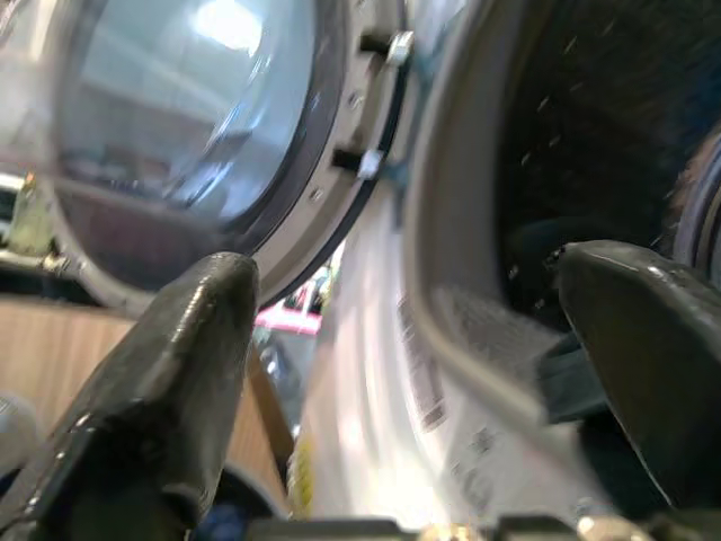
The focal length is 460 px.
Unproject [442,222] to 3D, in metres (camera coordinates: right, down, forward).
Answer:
(0.061, -0.033, 0.342)

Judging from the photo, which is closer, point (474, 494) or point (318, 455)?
point (474, 494)

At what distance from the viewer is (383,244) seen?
350 millimetres

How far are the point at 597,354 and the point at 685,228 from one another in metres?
0.619

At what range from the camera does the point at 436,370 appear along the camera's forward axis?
27.2 cm

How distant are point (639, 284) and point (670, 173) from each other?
0.634m

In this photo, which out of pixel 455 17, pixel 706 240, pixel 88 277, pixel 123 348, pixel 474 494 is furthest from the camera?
pixel 706 240

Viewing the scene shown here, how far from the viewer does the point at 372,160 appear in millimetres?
335

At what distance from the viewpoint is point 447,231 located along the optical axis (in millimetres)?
344

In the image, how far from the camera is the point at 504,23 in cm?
30.5

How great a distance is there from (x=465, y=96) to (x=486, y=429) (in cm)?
23.0

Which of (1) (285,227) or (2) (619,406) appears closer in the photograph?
(2) (619,406)

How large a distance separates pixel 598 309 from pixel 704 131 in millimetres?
642

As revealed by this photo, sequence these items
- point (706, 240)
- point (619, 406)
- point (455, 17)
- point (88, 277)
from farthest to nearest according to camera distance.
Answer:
point (706, 240), point (88, 277), point (455, 17), point (619, 406)

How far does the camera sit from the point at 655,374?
75 millimetres

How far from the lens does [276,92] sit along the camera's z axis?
377 mm

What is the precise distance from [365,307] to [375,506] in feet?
0.457

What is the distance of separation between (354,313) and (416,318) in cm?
6.1

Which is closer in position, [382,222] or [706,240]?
[382,222]

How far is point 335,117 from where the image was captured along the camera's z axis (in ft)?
1.130

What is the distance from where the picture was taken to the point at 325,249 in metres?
0.350

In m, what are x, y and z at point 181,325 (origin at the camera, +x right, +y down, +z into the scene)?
(-0.026, 0.009, 0.065)

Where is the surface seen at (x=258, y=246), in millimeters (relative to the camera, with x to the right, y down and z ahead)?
(-84, -16, 366)
